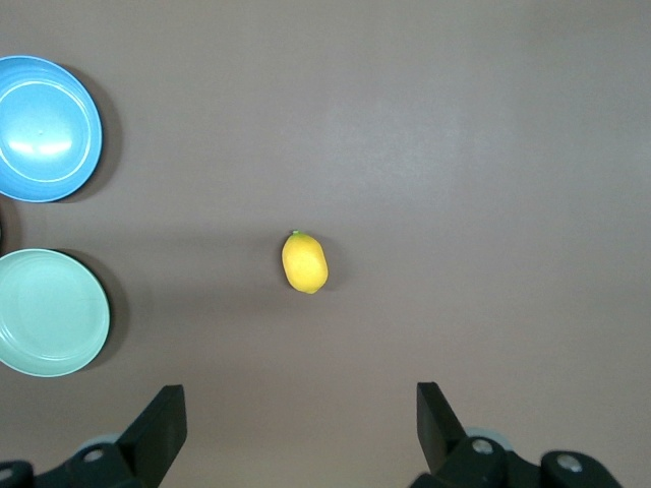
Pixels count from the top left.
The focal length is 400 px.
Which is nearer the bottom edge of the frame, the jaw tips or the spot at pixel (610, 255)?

the jaw tips

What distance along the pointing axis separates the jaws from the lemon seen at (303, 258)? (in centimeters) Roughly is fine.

38

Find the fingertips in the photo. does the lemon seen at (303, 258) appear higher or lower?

higher

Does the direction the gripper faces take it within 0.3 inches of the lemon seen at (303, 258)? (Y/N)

N

